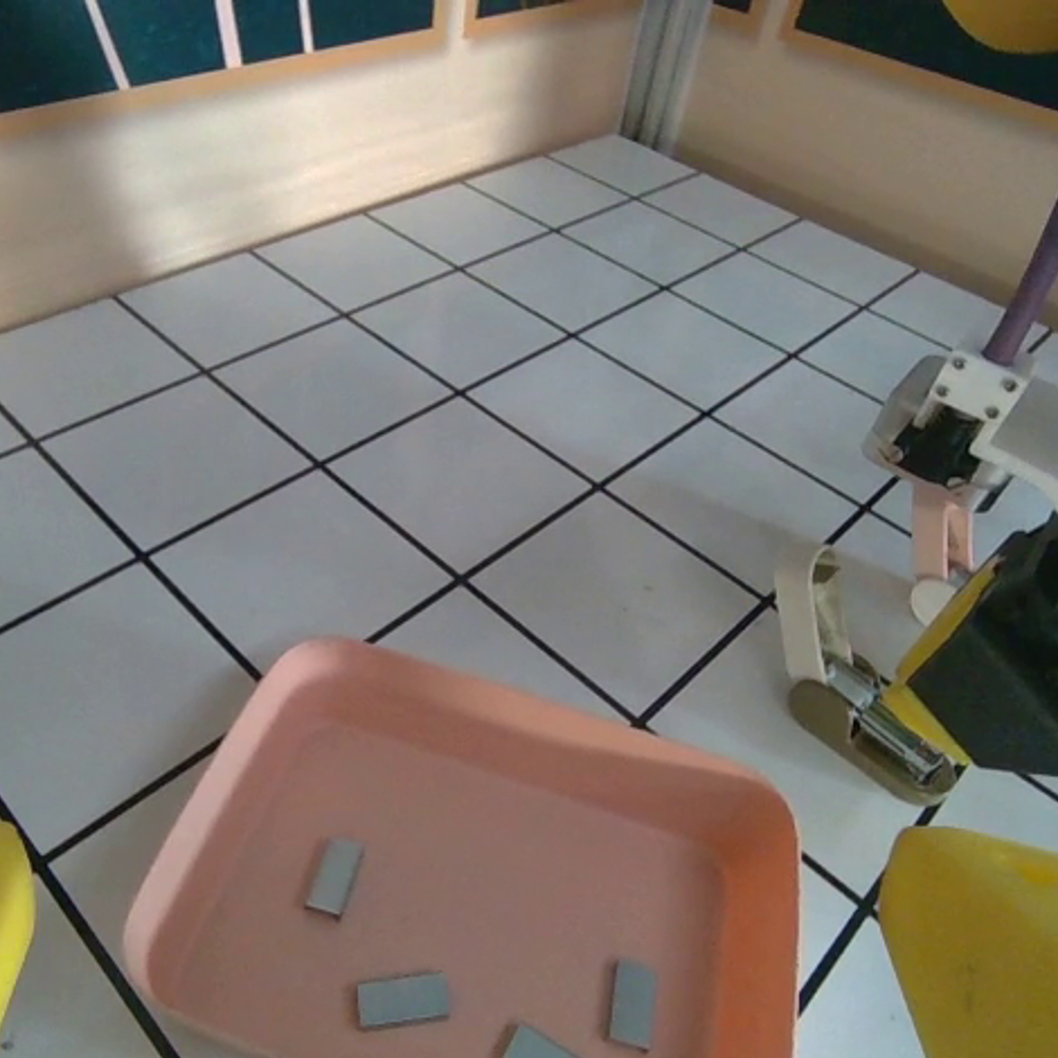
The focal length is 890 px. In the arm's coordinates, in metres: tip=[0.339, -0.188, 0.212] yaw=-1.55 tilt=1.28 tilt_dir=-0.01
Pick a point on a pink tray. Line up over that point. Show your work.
Pink tray: at (471, 712)
Going straight down, the gripper lands: below the picture
Gap right in the picture ≈ 0.023 m
Gap up in the picture ≈ 0.146 m
Picture right, in the arm's axes = (cos(yaw), sin(yaw)) = (cos(-1.55), sin(-1.55)) = (0.021, -1.000)
Picture up, in the arm's axes = (-sin(yaw), cos(yaw)) = (1.000, 0.021)
Move = gap right · picture right + gap up · picture up = 0.023 · (0.021, -1.000) + 0.146 · (1.000, 0.021) = (0.146, -0.020) m
Goal = tip + move = (0.339, -0.188) + (0.146, -0.020) = (0.485, -0.208) m
Distance to move = √(0.146² + (-0.020)²) = 0.147 m
Lined up to begin with (within 0.02 m)? 0.147 ≥ 0.02, so no
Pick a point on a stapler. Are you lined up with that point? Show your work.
Stapler: at (867, 712)
Going straight down, the gripper lands: below the picture
Gap right in the picture ≈ 0.178 m
Gap up in the picture ≈ 0.162 m
Picture right, in the arm's axes = (cos(yaw), sin(yaw)) = (cos(-1.55), sin(-1.55)) = (0.021, -1.000)
Picture up, in the arm's axes = (-sin(yaw), cos(yaw)) = (1.000, 0.021)
Move = gap right · picture right + gap up · picture up = 0.178 · (0.021, -1.000) + 0.162 · (1.000, 0.021) = (0.166, -0.175) m
Goal = tip + move = (0.339, -0.188) + (0.166, -0.175) = (0.505, -0.363) m
Distance to move = √(0.166² + (-0.175)²) = 0.241 m
Lined up (within 0.02 m)? 0.241 ≥ 0.02, so no
